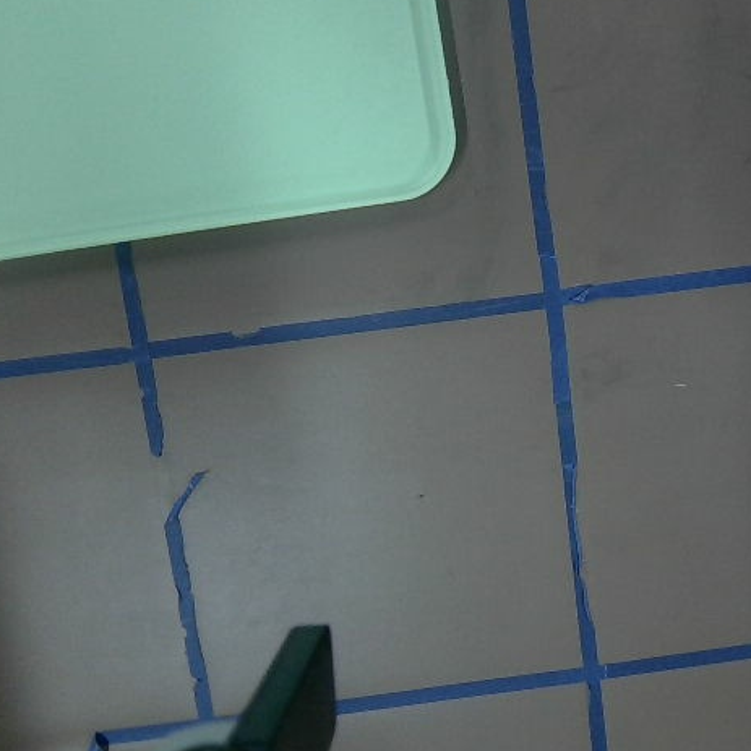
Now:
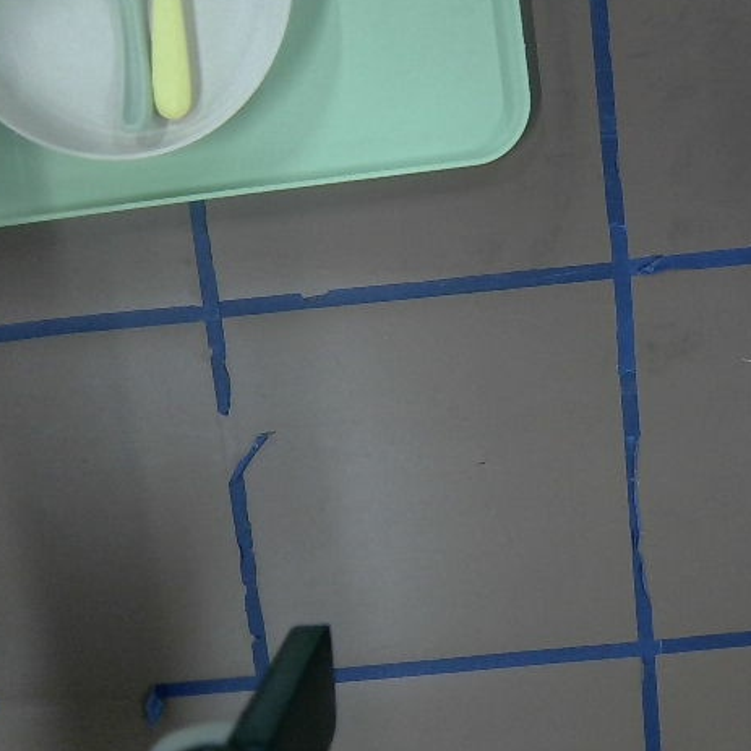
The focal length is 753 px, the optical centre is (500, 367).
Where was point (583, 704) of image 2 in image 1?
[531, 733]
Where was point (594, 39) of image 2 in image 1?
[517, 73]
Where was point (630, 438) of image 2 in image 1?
[567, 466]
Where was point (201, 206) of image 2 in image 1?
[127, 248]
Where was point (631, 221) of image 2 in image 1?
[561, 251]
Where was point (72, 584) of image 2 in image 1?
[5, 634]
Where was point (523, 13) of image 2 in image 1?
[445, 49]
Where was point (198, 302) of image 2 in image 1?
[127, 344]
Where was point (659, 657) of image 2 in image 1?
[604, 682]
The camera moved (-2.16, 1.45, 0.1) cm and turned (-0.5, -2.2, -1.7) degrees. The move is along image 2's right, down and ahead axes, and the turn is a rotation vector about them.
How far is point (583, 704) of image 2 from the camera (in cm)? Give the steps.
In image 1: (531, 733)
Lens distortion: small
Without the rotation = (531, 733) rotated by (0.5, 2.2, 1.7) degrees = (549, 727)
Parallax in x = 549 - 583 = -34 px
Pixels from centre = 549 - 500 = 49 px
Depth = (focal length * move right - pixels from centre * move ahead) / parallax = (753 * (-2.16) - 49 * 0.1) / (-34) = (-1626.48 - 4.9) / (-34) = -1631.38 / (-34) = 48.0 cm
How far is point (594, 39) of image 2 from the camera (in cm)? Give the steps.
In image 1: (517, 73)
Lens distortion: small
Without the rotation = (517, 73) rotated by (0.5, 2.2, 1.7) degrees = (555, 66)
Parallax in x = 555 - 594 = -39 px
Pixels from centre = 555 - 500 = 55 px
Depth = (focal length * move right - pixels from centre * move ahead) / parallax = (753 * (-2.16) - 55 * 0.1) / (-39) = (-1626.48 - 5.5) / (-39) = -1631.98 / (-39) = 41.8 cm
